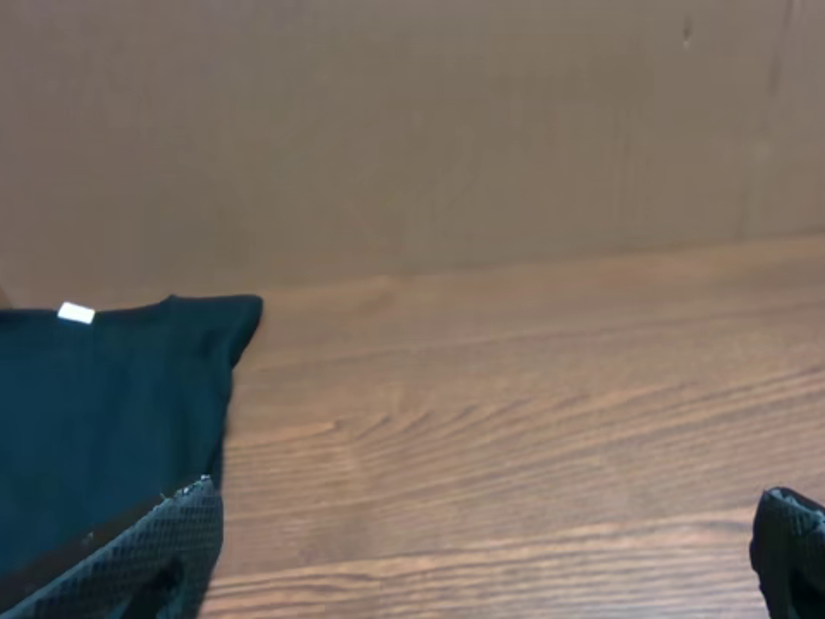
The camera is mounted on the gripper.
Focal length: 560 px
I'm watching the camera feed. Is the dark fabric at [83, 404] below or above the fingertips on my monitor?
The dark fabric at [83, 404] appears above the fingertips in the shot.
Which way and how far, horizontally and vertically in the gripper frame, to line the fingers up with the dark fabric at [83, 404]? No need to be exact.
Shift 28 centimeters left and 15 centimeters down.
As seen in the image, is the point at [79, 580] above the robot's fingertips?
No.
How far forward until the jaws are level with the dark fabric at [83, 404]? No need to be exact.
Roughly 24 centimeters.
